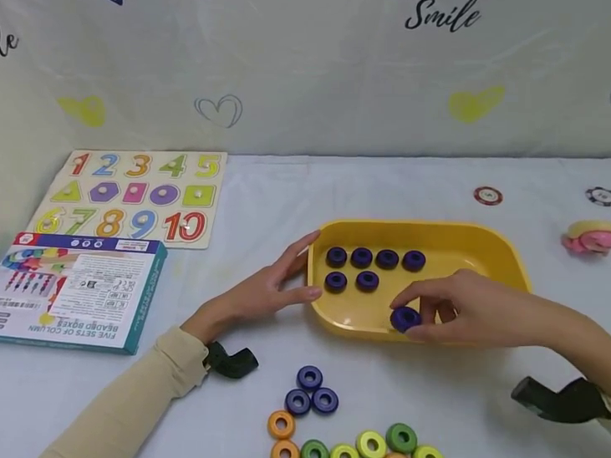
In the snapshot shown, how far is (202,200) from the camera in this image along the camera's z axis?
62.1cm

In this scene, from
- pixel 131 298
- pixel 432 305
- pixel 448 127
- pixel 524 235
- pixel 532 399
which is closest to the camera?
pixel 532 399

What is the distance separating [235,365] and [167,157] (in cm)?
42.5

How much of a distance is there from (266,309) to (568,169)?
1.832ft

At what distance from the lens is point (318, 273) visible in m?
0.55

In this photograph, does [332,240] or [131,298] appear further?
[332,240]

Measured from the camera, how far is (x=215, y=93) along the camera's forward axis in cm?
58.5

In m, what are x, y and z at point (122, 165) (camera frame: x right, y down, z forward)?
(-0.327, -0.126, 0.664)

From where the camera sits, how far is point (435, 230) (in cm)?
52.8

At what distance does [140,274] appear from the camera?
50.4 centimetres

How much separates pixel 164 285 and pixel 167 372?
0.16 meters

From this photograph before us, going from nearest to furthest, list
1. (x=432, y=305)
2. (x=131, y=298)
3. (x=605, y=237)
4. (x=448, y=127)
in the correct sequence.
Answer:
(x=432, y=305), (x=131, y=298), (x=605, y=237), (x=448, y=127)

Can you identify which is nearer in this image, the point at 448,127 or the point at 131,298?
the point at 131,298

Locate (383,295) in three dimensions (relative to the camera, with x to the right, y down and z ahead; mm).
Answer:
(98, 94, 528)

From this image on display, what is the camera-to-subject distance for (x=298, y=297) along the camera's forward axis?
452 mm

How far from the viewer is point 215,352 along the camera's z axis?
43.9 centimetres

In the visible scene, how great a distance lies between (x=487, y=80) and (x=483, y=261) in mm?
287

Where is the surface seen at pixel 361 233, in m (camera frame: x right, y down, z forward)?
(0.074, 0.006, 0.547)

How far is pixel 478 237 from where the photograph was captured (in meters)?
0.51

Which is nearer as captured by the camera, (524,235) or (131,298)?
(131,298)

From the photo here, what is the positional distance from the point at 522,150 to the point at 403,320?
0.48 meters

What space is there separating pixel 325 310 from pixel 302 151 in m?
0.32

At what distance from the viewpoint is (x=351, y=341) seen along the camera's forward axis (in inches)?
19.13
